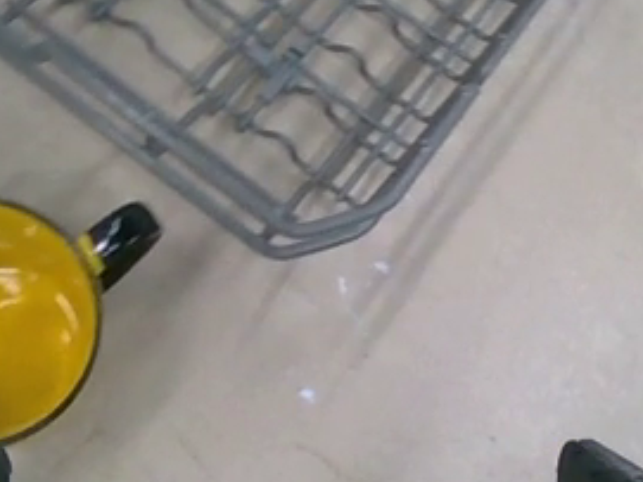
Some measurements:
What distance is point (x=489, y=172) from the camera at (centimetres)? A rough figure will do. 47 centimetres
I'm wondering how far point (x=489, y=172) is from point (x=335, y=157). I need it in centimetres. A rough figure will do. 8 centimetres
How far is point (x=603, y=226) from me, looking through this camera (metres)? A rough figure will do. 0.48 metres
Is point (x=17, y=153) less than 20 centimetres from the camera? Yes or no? No
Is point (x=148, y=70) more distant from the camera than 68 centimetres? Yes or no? No
